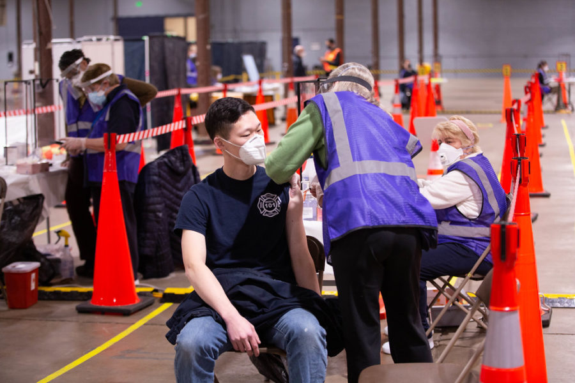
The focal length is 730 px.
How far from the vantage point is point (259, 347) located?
2.92 m

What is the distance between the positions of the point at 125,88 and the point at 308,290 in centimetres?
312

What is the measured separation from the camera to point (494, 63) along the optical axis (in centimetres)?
3988

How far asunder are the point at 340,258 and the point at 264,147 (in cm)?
58

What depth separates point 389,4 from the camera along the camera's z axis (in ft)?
132

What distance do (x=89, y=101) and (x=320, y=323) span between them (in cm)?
356

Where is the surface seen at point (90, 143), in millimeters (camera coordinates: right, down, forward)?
(-1490, -360, 5551)

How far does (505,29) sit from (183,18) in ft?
56.0

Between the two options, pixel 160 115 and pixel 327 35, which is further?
pixel 327 35

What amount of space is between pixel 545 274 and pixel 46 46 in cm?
726

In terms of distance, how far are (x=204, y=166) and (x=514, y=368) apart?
10.3 metres

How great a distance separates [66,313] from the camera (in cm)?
522

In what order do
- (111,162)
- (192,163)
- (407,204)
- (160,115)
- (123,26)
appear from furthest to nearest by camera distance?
(123,26), (160,115), (192,163), (111,162), (407,204)

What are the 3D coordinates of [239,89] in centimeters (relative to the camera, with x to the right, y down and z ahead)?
(-110, -237, 1698)

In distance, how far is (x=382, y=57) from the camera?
40.6m

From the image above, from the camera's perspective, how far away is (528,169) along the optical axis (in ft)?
10.0

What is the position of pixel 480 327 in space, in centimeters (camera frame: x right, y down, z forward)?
(119, 84, 452)

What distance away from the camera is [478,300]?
2.97 m

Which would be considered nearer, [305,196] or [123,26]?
[305,196]

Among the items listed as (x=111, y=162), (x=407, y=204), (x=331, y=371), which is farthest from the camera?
(x=111, y=162)

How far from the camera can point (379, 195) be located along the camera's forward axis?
2723mm

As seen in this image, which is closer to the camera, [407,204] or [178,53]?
[407,204]

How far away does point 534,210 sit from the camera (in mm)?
8273
